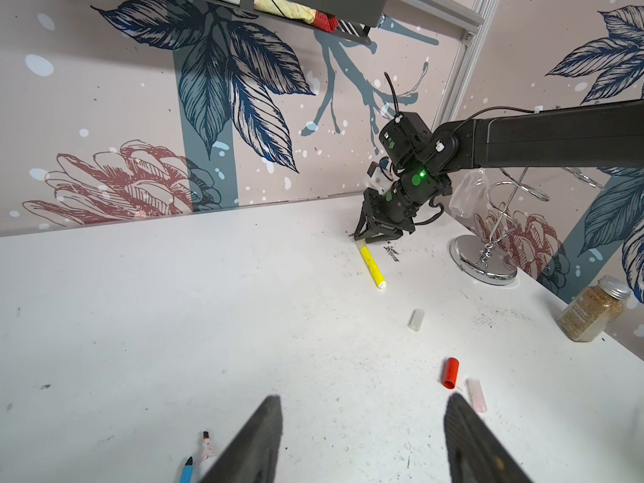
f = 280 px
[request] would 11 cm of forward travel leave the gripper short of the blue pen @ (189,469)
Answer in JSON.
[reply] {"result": false}
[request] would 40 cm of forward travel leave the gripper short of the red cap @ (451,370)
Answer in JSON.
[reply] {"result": false}
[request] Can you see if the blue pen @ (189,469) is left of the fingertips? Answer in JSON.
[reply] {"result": true}
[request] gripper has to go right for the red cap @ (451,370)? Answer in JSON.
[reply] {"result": true}
